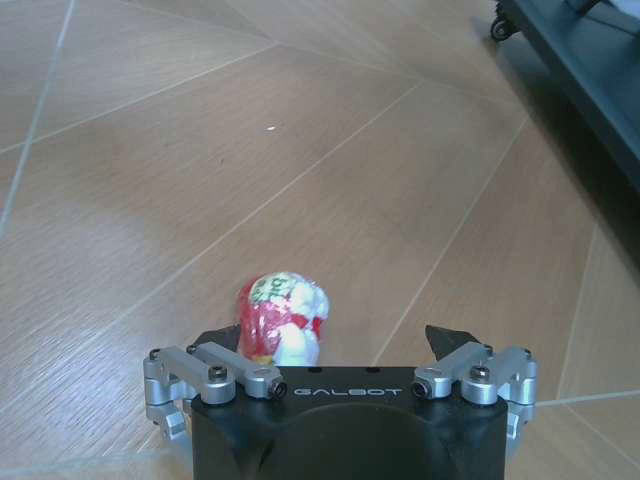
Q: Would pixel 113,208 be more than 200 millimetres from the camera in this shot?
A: Yes
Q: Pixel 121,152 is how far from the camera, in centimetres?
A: 31.1 centimetres
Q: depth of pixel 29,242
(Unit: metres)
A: 0.250 metres
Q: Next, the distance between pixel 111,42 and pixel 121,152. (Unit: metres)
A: 0.153 metres
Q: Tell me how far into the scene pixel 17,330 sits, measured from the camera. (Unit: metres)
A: 0.220 metres
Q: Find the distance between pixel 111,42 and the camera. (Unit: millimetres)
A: 384 millimetres
